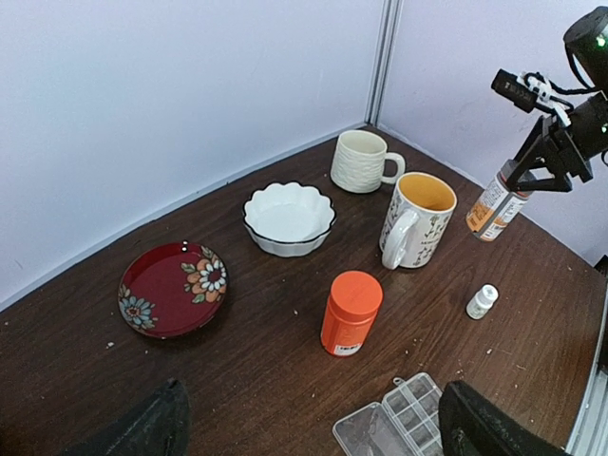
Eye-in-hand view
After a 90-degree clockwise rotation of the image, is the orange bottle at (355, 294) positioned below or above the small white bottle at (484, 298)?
Above.
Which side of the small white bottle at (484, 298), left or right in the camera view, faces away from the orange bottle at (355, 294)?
Right.
